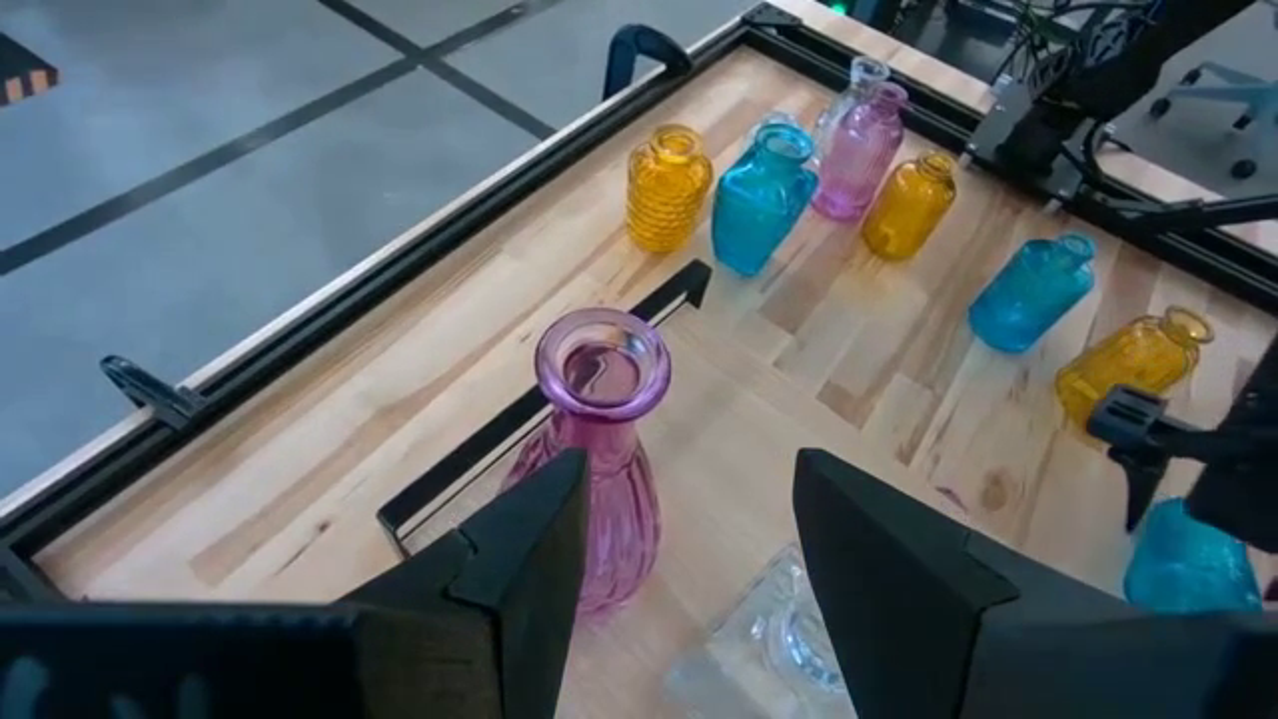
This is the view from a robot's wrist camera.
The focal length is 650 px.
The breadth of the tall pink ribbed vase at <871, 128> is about 6 cm.
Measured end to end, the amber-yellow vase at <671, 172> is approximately 11 cm.
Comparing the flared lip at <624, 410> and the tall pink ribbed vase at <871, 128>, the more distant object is the tall pink ribbed vase.
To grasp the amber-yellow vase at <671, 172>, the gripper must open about 7 cm.
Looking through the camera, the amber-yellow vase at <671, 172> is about 53 cm away.
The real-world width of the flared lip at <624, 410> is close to 3 cm.
